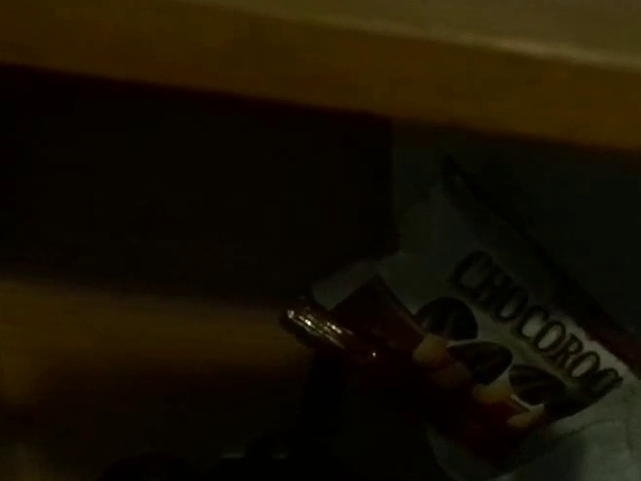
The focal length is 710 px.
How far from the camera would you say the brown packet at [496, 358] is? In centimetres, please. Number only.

22.8

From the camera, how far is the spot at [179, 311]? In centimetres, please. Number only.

26.9

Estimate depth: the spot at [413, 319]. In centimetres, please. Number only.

23.0

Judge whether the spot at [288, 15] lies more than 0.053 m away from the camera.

Yes.

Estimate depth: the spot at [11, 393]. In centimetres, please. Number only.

29.7

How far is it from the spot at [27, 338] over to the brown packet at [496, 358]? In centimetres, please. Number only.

17.7

